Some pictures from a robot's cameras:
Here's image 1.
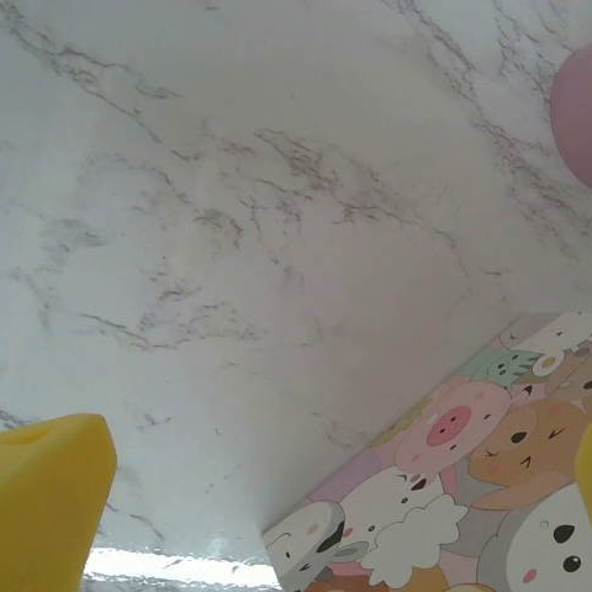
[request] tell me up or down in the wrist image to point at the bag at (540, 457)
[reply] down
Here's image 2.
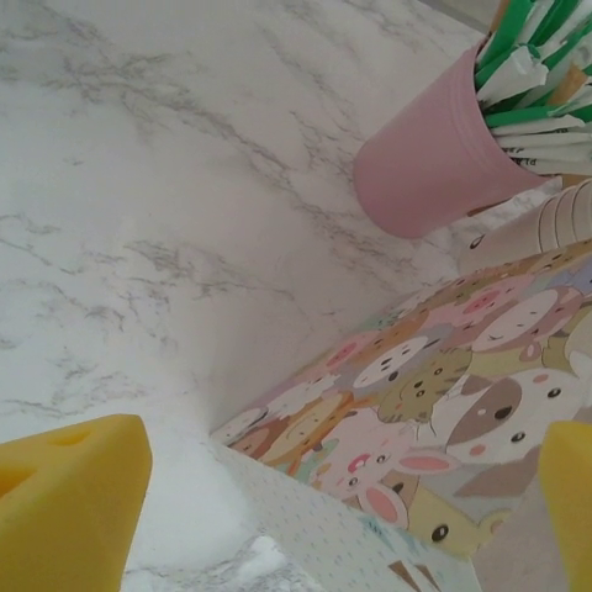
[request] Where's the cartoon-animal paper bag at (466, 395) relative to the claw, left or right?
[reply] right
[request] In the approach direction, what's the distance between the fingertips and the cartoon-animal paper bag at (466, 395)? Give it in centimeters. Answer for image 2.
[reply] ~7.0 cm
